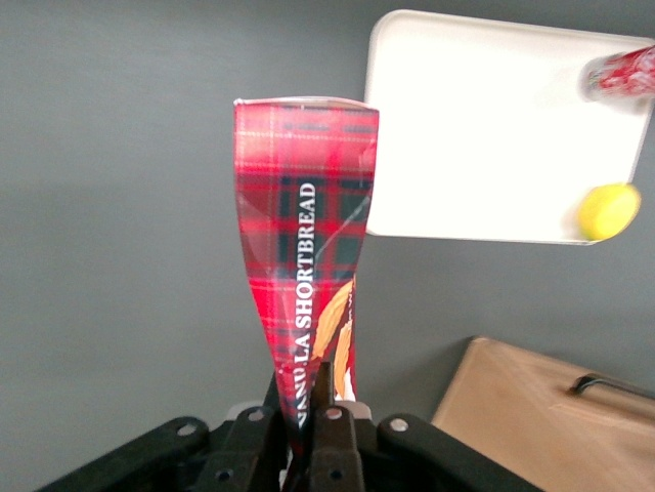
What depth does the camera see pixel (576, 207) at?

Approx. 55.5 cm.

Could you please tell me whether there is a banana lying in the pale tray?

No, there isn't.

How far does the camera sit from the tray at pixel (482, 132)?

Approx. 50.7 cm.

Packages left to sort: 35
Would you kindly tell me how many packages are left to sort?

35 packages.

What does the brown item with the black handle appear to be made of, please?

It looks like wood.

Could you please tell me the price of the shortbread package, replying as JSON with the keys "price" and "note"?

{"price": null, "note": "Sorry, the price can't be told from this photo."}

